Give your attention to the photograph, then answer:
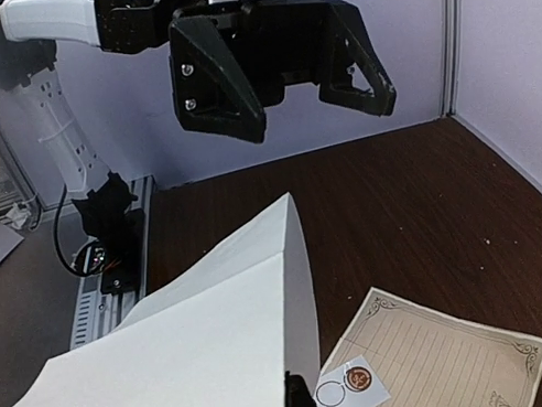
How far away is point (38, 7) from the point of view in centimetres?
30.5

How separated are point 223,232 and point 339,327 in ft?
0.87

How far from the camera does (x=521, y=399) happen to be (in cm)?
32.2

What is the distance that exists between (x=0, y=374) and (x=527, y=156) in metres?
1.02

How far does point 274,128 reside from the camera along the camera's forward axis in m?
0.78

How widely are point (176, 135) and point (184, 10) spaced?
574mm

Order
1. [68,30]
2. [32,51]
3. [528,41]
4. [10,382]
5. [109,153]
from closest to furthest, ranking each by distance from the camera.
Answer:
[68,30], [32,51], [10,382], [528,41], [109,153]

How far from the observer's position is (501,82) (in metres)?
0.62

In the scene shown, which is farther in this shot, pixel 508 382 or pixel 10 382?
pixel 10 382

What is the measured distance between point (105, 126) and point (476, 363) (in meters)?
0.76

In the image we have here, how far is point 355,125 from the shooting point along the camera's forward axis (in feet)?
2.69

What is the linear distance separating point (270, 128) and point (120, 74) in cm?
32.6

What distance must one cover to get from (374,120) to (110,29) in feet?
2.16

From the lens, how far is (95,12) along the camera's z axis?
28.0 cm

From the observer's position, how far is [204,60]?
0.543 ft

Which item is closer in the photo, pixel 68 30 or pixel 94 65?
pixel 68 30

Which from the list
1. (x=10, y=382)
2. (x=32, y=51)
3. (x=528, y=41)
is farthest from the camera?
(x=528, y=41)

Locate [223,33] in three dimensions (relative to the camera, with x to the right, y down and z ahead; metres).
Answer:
(-0.028, -0.097, 0.197)

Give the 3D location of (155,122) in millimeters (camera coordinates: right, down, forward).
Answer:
(-234, -162, 722)

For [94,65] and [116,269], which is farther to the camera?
[94,65]

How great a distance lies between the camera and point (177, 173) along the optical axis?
2.610 feet

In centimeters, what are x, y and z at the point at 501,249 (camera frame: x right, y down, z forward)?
(34.9, 7.2, 48.9)

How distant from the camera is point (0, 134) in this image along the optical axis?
2.084 ft
